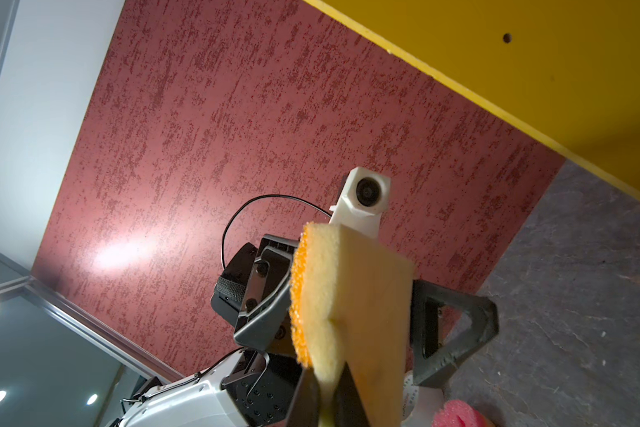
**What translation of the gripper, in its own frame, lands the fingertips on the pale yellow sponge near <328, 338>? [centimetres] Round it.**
0 cm to the right, 2 cm up, 0 cm back

